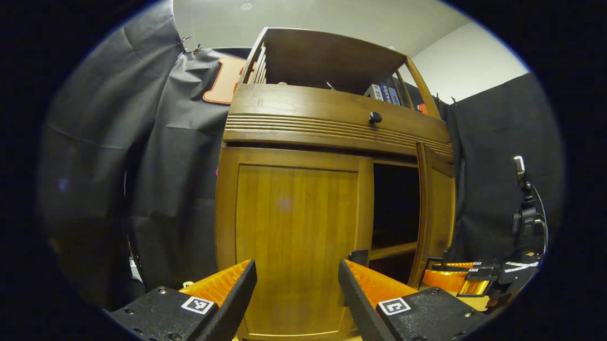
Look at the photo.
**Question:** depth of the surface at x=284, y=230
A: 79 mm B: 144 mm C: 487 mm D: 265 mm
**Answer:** D: 265 mm

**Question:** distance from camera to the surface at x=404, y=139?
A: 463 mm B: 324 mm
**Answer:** B: 324 mm

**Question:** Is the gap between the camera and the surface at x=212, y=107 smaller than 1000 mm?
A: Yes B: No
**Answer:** A: Yes

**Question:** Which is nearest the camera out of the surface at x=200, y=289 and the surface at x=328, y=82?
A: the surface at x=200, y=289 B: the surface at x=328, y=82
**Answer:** A: the surface at x=200, y=289

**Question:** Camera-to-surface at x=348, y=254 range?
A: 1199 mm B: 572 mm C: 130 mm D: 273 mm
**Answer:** D: 273 mm

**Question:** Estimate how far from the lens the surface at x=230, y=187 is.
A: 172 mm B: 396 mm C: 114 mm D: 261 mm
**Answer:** D: 261 mm

